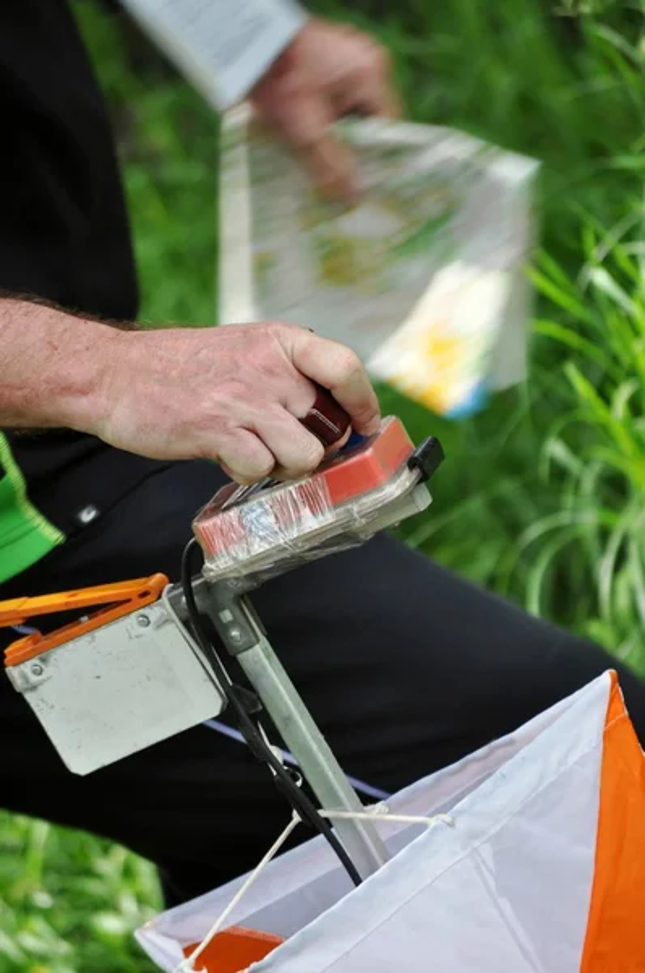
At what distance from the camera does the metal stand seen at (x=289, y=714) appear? Around 113.3 cm.
